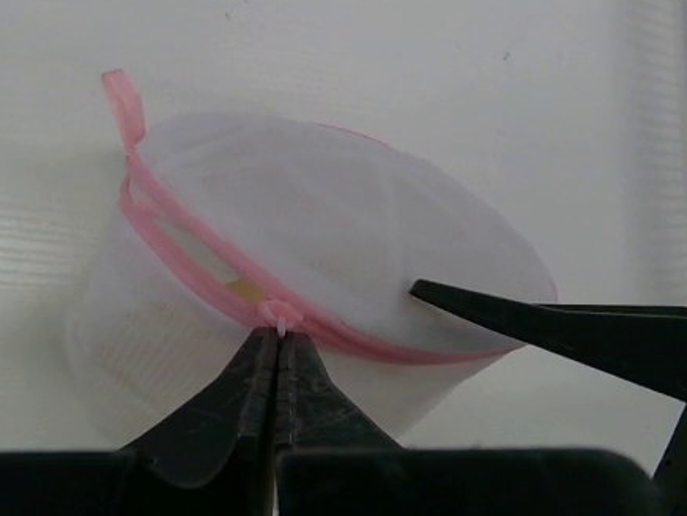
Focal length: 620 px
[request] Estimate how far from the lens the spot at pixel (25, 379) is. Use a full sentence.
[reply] From the viewpoint of this photo, the spot at pixel (25, 379) is 27.5 cm away.
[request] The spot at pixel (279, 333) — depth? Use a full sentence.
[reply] The distance from the camera to the spot at pixel (279, 333) is 14.1 cm.
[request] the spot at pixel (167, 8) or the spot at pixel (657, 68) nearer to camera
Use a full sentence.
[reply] Comparing the spot at pixel (167, 8) and the spot at pixel (657, 68), the smaller distance from the camera belongs to the spot at pixel (167, 8).
